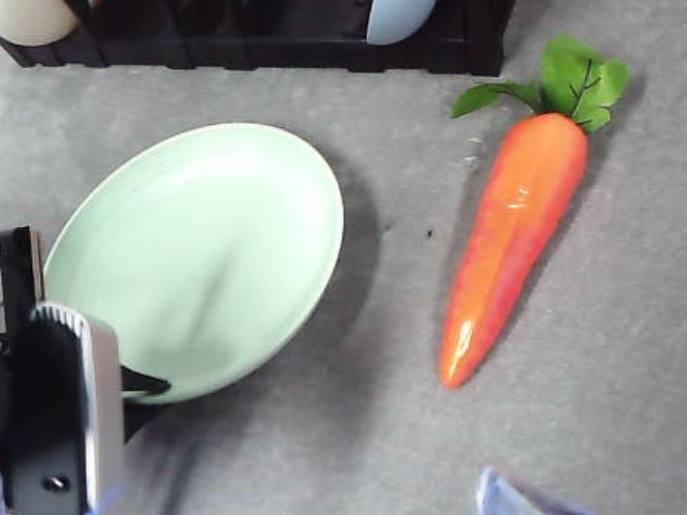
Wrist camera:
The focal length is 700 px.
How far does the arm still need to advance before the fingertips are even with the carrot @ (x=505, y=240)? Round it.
0.21 metres.
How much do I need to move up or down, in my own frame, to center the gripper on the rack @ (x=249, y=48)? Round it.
Up: 0.09 metres.
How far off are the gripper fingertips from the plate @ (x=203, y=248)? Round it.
0.32 metres.
